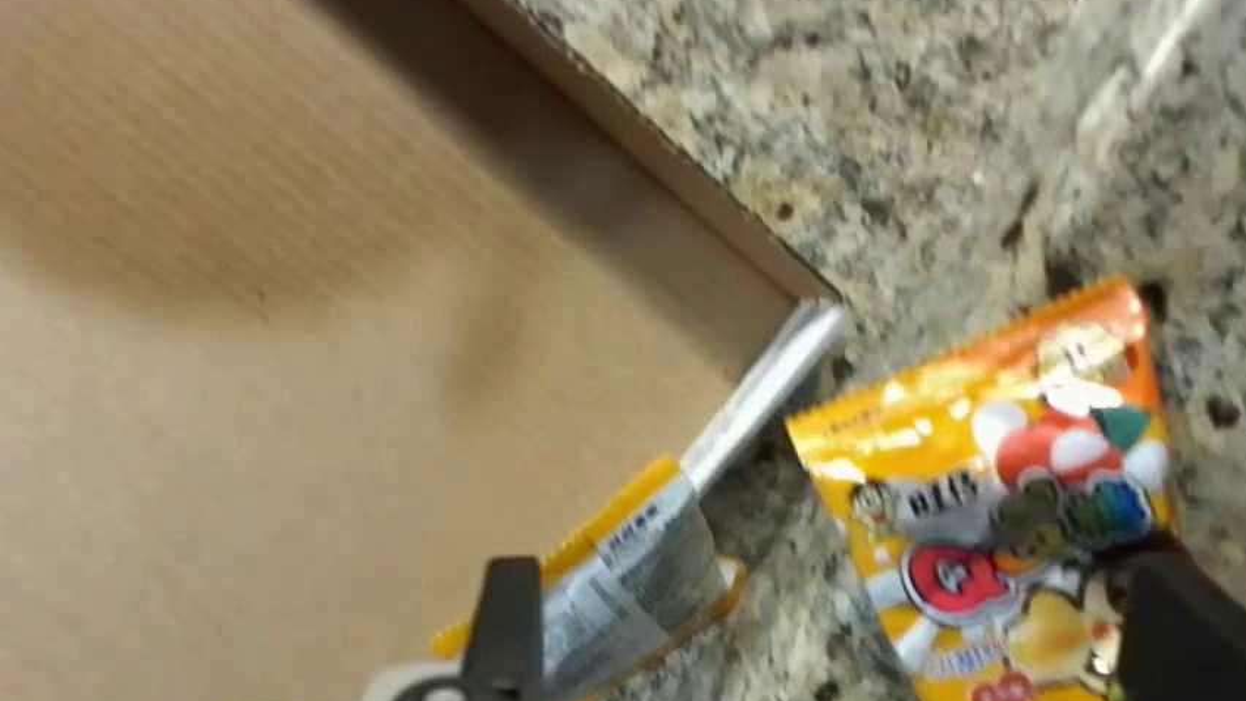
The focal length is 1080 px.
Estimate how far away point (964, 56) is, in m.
0.376
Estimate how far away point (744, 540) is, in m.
0.400
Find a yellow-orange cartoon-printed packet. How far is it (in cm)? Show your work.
Location: (989, 463)
Edges: (880, 615), (1166, 488)
Span in the image = sqrt((1166 - 880)^2 + (615 - 488)^2) = 313 px
Actual span: about 7.4 cm
Distance from the camera = focal length * actual span / span in the image = 1080 * 7.4 / 313 = 25.5 cm
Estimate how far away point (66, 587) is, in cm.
38.8
